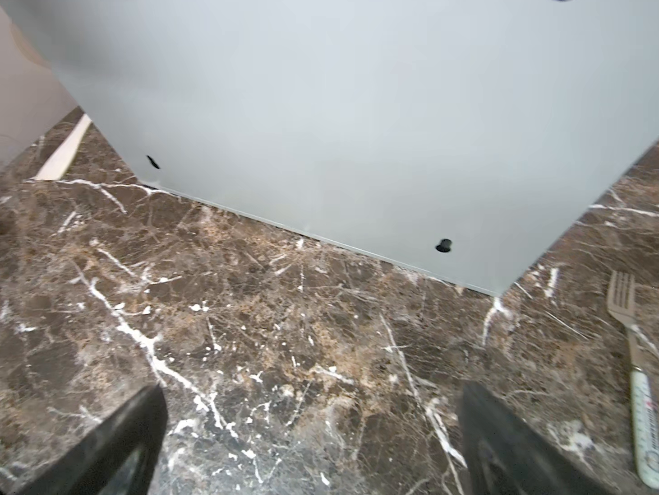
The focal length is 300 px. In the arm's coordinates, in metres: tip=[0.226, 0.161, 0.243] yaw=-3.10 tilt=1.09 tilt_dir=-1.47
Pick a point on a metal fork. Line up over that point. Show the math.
Metal fork: pixel (622, 284)
Spot straight below the gripper: (338, 436)
Gap right in the picture ≈ 0.312 m
Gap up in the picture ≈ 0.123 m
Picture right, in the arm's axes = (cos(yaw), sin(yaw)) = (cos(-3.10), sin(-3.10)) = (-0.999, -0.042)
Picture up, in the arm's axes = (-sin(yaw), cos(yaw)) = (0.042, -0.999)
Move = gap right × picture right + gap up × picture up = 0.312 × (-0.999, -0.042) + 0.123 × (0.042, -0.999) = (-0.307, -0.136) m
Target = tip + move = (0.226, 0.161) + (-0.307, -0.136) = (-0.081, 0.025) m
Distance to move = √((-0.307)² + (-0.136)²) = 0.336 m
Lined up before the move (within 0.02 m)? 0.336 ≥ 0.02, so no
